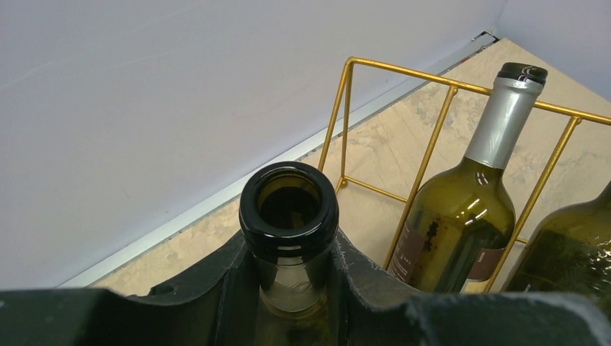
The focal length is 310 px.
**Question:** Work out whether the point at (174, 245) or the point at (212, 40) is the more distant one.
**Answer:** the point at (174, 245)

**Question:** Work out whether the point at (228, 64) or the point at (516, 16) is the more distant one.
**Answer:** the point at (516, 16)

**Question:** Work out whether the point at (372, 150) or the point at (117, 200) is the more distant one.
**Answer:** the point at (372, 150)

**Question:** please estimate depth for the point at (542, 208)
[meters]
**Answer:** 0.396 metres

**Question:** How far apart are the point at (174, 245) and the point at (228, 64) in real space, point to point in meters?
**Answer:** 0.243 metres

**Question:** What distance separates the point at (542, 208) from the point at (212, 40) in meters?
**Answer:** 0.441 metres

